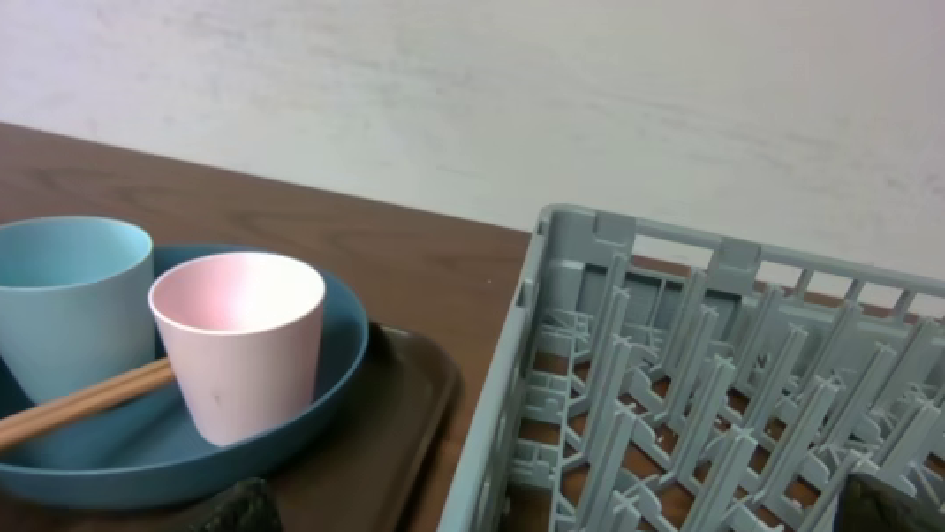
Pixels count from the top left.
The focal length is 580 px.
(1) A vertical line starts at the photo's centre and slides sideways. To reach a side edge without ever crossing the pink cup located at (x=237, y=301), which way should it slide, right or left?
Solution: Right.
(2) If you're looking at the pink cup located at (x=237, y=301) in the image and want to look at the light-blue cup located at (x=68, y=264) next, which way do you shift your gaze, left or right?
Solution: Left.
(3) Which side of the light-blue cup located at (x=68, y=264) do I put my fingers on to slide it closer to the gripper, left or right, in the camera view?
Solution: Left.
